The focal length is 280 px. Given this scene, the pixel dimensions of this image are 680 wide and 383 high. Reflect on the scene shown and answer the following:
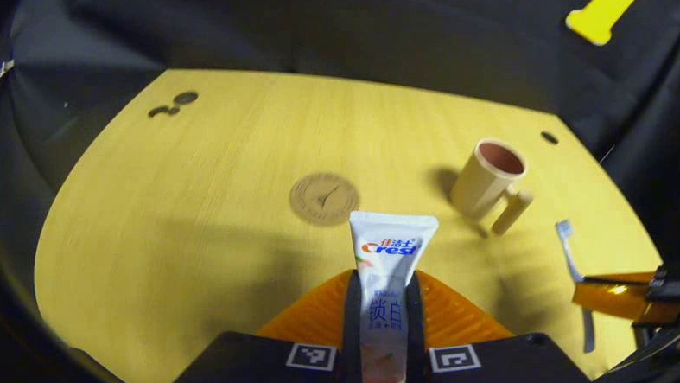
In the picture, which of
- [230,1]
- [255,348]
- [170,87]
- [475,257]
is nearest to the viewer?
[255,348]

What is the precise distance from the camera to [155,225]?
286 mm

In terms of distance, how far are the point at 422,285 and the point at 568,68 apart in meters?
0.73

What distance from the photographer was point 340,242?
0.31 metres

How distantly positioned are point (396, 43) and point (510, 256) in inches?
19.06

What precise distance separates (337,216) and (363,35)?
40.0 cm

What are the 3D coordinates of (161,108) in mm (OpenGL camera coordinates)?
(-360, 163, -438)

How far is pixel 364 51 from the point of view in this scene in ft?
1.63

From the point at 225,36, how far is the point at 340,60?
0.855 feet

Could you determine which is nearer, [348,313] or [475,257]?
[348,313]

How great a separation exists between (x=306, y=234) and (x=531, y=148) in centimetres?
51.6

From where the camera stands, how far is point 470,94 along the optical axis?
570mm

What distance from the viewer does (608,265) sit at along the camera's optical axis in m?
0.29

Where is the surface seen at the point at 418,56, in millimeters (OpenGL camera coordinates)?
(158, 319, -497)

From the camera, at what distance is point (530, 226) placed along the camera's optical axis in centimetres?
34.2

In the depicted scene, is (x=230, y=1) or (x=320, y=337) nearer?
(x=320, y=337)

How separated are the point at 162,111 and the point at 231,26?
23.2 cm

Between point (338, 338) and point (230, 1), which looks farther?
point (230, 1)

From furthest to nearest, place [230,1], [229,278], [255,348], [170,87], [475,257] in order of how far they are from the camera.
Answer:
[170,87]
[230,1]
[475,257]
[229,278]
[255,348]

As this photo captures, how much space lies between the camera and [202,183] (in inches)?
13.39

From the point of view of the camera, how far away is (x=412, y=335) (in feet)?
0.28

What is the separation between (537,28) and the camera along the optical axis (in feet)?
1.24

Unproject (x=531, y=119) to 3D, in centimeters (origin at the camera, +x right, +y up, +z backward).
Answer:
(51.0, 20.7, -58.6)
